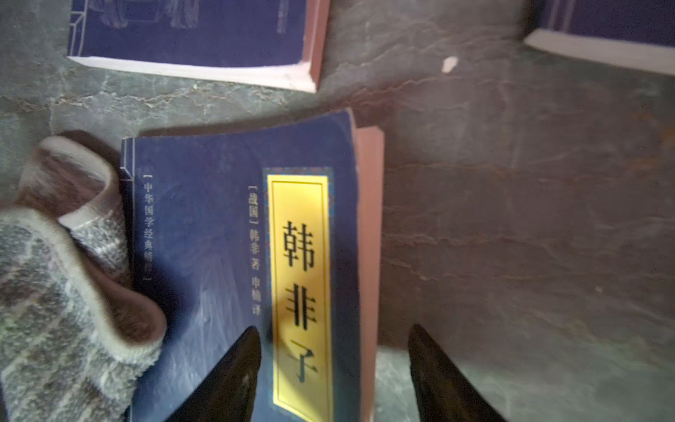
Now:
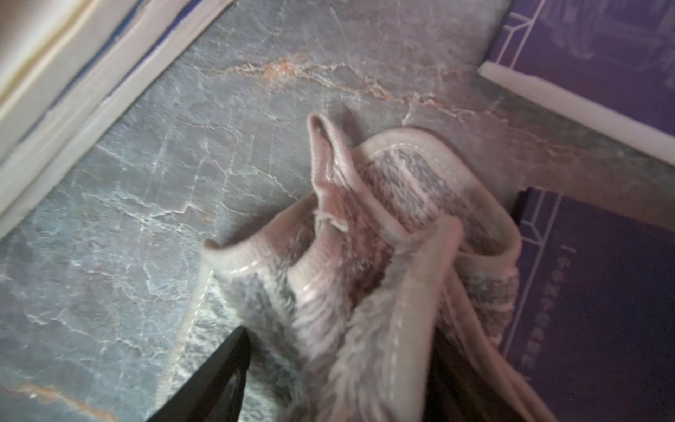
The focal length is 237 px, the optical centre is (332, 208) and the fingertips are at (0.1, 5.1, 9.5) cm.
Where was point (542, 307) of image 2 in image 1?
[147, 225]
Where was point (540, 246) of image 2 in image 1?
[132, 181]
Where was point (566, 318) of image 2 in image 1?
[162, 227]
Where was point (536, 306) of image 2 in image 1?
[143, 225]
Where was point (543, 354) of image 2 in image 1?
[155, 258]
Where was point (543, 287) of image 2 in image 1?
[143, 210]
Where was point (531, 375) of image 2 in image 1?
[151, 276]
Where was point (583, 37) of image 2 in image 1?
[120, 11]
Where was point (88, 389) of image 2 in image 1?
out of view
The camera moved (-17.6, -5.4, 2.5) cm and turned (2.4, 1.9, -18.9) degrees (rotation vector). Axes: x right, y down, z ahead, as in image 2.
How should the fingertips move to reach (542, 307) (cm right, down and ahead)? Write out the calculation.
In image 1: (147, 225)
Lens distortion: small
With the camera's turn undone = (147, 225) rotated by (-2.4, -1.9, 18.9) degrees = (137, 172)
Shift in x = 137 - 542 = -405 px
Pixels from centre = 137 - 332 = -195 px
Depth = (focal length * move right - pixels from centre * move ahead) / shift = (237 * (-17.6) - (-195) * 2.5) / (-405) = (-4171.2 - (-487.5)) / (-405) = -3683.7 / (-405) = 9.1 cm
Right of the camera ≈ 8.1 cm
Down from the camera ≈ 3.6 cm
From the fingertips = (right, down, depth) - fingertips = (8.1, 3.6, 9.1) - (0.1, 5.1, 9.5) = (8.0, -1.5, -0.4) cm
If I closed now, would that point be between the fingertips? no
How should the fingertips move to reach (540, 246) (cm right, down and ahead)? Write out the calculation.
In image 1: (132, 181)
Lens distortion: small
With the camera's turn undone = (132, 181) rotated by (-2.4, -1.9, 18.9) degrees = (139, 125)
Shift in x = 139 - 540 = -401 px
Pixels from centre = 139 - 332 = -193 px
Depth = (focal length * move right - pixels from centre * move ahead) / shift = (237 * (-17.6) - (-193) * 2.5) / (-401) = (-4171.2 - (-482.5)) / (-401) = -3688.7 / (-401) = 9.2 cm
Right of the camera = (x - centre x) * depth / focal length = (540 - 332) * 9.2 / 237 = 8.1 cm
Down from the camera = (y - centre y) * depth / focal length = (246 - 208) * 9.2 / 237 = 1.5 cm
From the fingertips = (right, down, depth) - fingertips = (8.1, 1.5, 9.2) - (0.1, 5.1, 9.5) = (8.0, -3.6, -0.3) cm
If I closed now, would that point be between the fingertips? no
